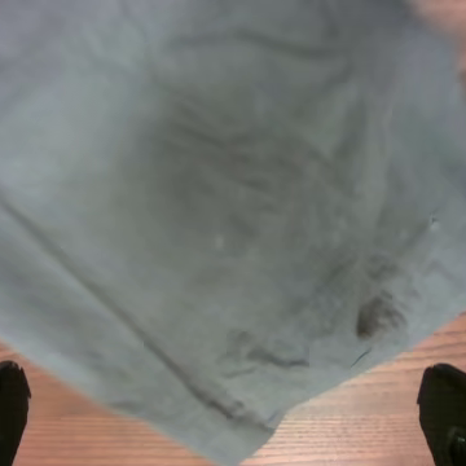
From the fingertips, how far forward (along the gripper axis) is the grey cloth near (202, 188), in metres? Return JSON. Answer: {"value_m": 0.129}
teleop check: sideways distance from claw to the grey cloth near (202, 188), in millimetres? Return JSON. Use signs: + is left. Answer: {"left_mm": 11}
